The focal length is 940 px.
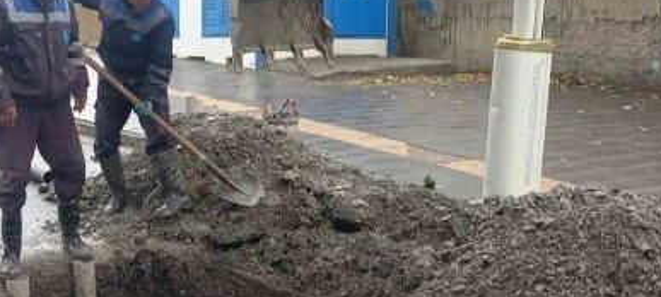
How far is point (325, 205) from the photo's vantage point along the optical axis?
5164 millimetres

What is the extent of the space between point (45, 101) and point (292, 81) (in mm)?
8313

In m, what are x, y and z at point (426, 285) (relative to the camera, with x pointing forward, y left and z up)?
(3.72, -0.36, -0.53)

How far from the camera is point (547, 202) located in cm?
393

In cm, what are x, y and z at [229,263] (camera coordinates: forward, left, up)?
(494, 53, -61)

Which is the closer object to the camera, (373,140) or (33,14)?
(33,14)

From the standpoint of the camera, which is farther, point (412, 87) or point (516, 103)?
point (412, 87)

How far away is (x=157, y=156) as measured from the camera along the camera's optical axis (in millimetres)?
5541

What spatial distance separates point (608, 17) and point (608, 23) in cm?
6

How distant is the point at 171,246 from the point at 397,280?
4.98 feet

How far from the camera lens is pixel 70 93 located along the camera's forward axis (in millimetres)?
4724

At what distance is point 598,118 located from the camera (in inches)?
372

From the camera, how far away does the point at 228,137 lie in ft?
19.4

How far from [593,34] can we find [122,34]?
326 inches

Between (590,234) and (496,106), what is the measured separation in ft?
3.10

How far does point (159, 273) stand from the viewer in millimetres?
5027

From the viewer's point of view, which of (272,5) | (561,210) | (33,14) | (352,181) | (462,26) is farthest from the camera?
(462,26)

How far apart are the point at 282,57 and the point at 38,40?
34.4 ft

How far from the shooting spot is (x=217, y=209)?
5.41m

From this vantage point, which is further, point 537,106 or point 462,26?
point 462,26

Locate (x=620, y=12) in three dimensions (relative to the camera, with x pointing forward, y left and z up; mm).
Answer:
(11790, -3481, 1647)

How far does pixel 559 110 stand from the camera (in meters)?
10.1

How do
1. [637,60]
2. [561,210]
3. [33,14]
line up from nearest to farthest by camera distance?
[561,210] < [33,14] < [637,60]
